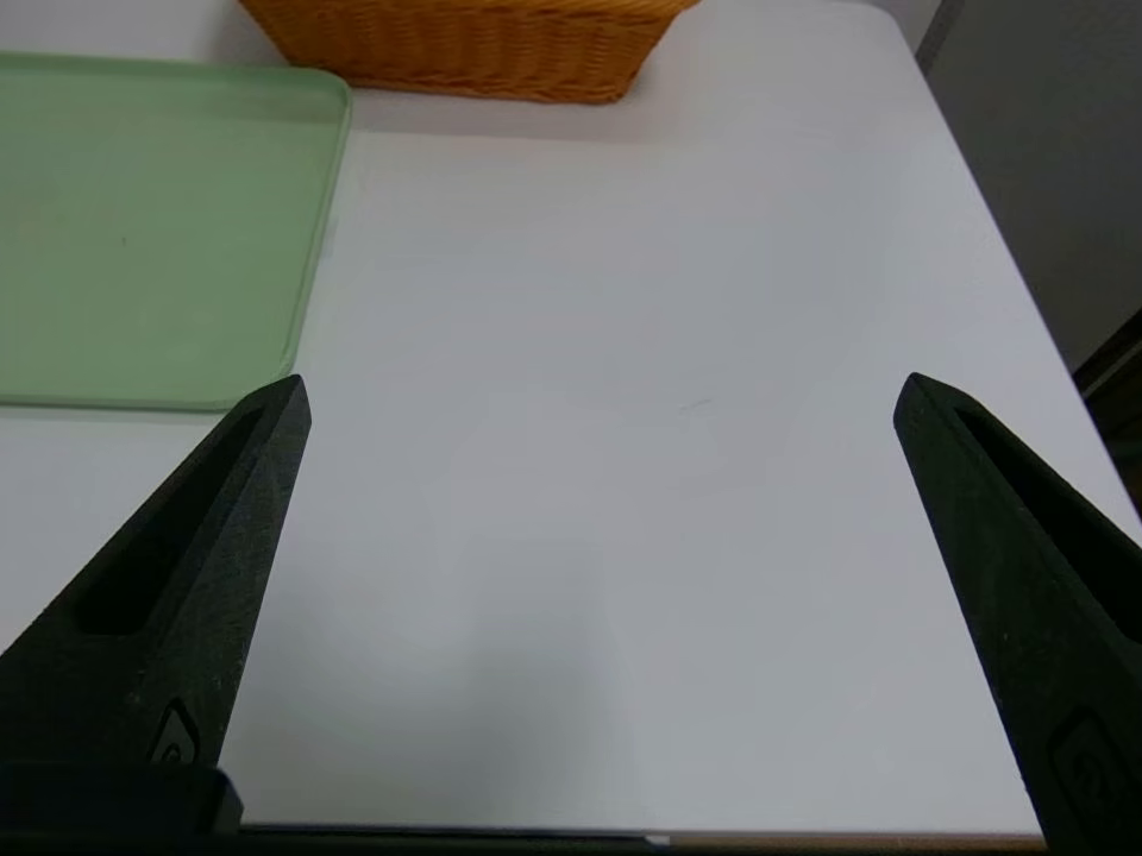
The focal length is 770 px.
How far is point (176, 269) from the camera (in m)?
0.40
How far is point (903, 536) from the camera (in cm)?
34.4
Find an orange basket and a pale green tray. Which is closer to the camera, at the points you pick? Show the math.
Orange basket: pixel (487, 49), depth ≈ 46.9 cm
Pale green tray: pixel (48, 212), depth ≈ 41.9 cm
Depths: 41.9 < 46.9
Closer: pale green tray
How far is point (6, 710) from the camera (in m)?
0.06
